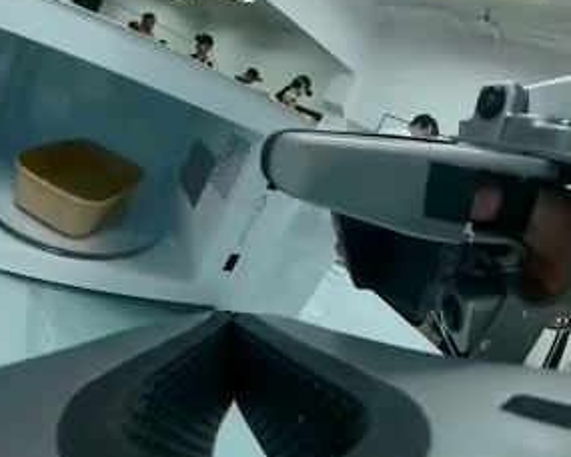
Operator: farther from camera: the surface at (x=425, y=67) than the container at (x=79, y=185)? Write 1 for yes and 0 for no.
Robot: 1
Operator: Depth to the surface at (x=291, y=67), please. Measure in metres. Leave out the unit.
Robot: 4.225
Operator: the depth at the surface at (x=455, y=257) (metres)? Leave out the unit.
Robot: 0.142
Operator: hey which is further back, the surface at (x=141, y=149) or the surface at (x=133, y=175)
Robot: surface at (x=141, y=149)
